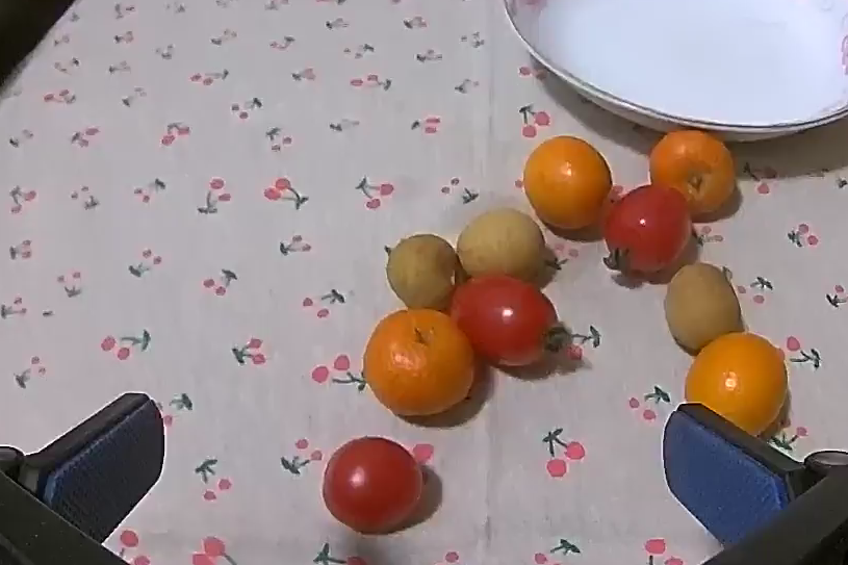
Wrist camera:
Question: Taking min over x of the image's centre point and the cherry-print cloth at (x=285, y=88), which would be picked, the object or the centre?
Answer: the object

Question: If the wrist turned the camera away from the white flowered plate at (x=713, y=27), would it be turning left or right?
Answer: left

